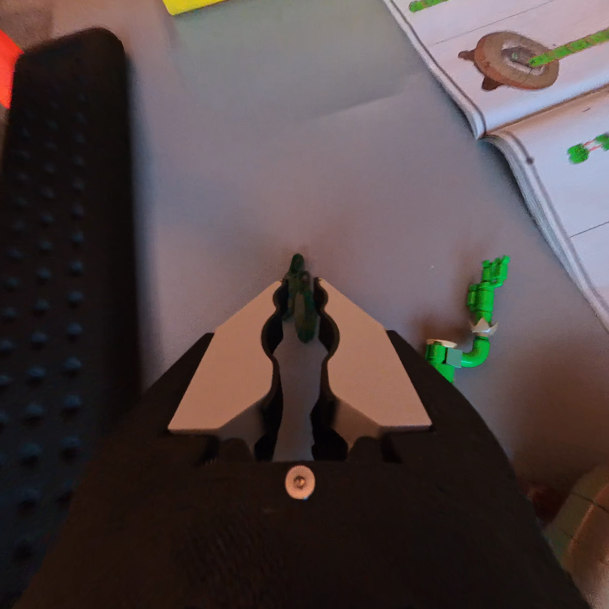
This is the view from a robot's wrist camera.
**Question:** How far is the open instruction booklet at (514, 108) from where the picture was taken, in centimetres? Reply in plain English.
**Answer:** The open instruction booklet at (514, 108) lies at roughly 18.8 cm from the camera.

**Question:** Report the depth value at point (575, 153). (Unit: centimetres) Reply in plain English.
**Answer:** Point (575, 153) lies at roughly 16.7 cm from the camera.

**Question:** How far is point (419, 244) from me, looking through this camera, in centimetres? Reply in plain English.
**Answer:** Point (419, 244) sits 17.6 cm from the camera.

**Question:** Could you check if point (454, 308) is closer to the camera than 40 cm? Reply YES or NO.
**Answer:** YES

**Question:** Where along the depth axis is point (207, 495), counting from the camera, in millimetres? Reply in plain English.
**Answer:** The estimated depth of point (207, 495) from the camera is 48 mm.

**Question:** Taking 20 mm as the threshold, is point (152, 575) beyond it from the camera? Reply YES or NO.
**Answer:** YES

